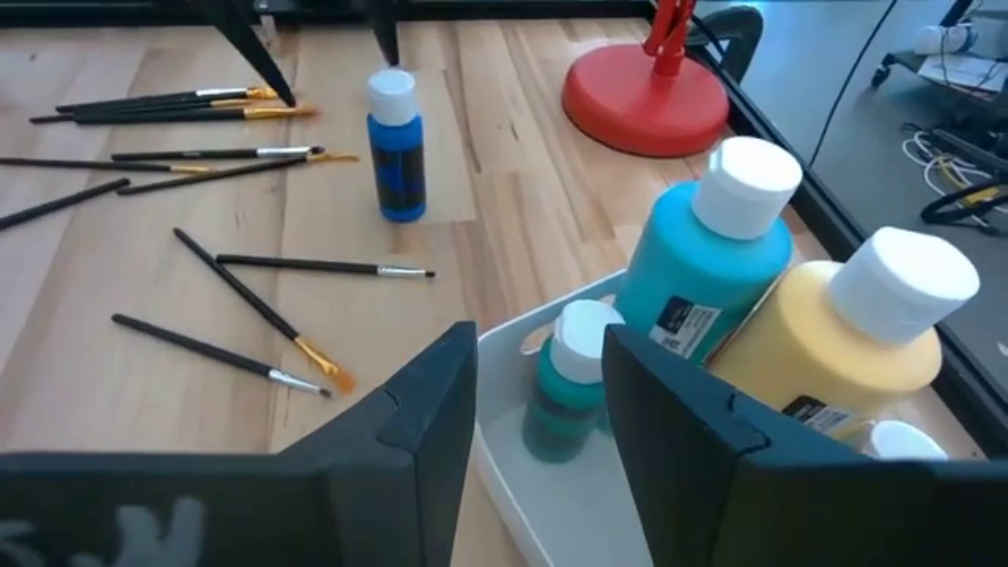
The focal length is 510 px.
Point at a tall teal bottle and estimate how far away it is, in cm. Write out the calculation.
Pixel: (712, 254)
Edge pixels: (658, 199), (767, 287)
Size in the image = sqrt((767 - 658)^2 + (287 - 199)^2) = 140 px
Actual size: about 4.8 cm
Distance from the camera = focal length * actual size / size in the image = 510 * 4.8 / 140 = 17.5 cm
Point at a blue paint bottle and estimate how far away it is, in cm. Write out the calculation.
Pixel: (394, 117)
Edge pixels: (373, 148), (423, 143)
Size in the image = sqrt((423 - 373)^2 + (148 - 143)^2) = 50 px
Actual size: about 3.0 cm
Distance from the camera = focal length * actual size / size in the image = 510 * 3.0 / 50 = 30.6 cm
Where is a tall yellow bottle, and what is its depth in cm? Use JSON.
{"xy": [835, 352], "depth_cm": 14.7}
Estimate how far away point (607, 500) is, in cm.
25.0
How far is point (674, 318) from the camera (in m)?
0.188
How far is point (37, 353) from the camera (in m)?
0.278
